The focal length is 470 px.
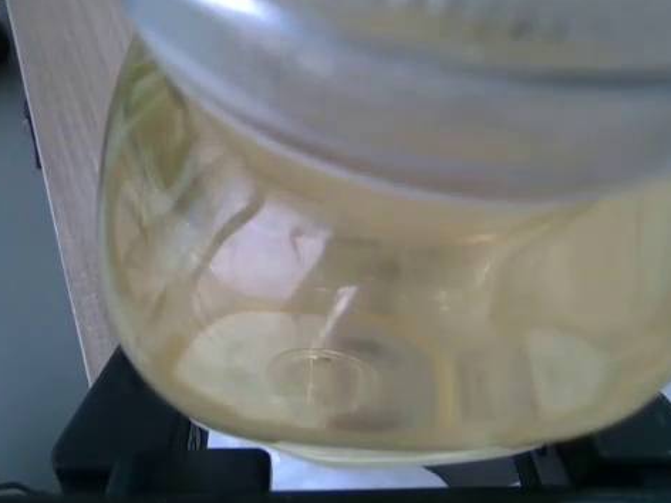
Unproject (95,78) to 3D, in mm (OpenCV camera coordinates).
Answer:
(-173, -125, 323)

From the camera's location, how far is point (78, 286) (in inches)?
8.42

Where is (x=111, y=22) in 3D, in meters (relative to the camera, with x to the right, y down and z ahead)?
(-0.189, -0.194, 0.378)

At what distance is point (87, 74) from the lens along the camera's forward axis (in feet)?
1.063

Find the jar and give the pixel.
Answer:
(418, 280)

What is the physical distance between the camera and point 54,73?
31.5 centimetres

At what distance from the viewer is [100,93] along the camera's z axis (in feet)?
1.030

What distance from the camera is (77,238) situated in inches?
8.93

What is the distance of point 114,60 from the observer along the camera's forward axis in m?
0.343

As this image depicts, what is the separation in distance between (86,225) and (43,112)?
0.110 m

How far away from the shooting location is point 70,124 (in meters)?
0.286

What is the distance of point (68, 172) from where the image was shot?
0.847 ft
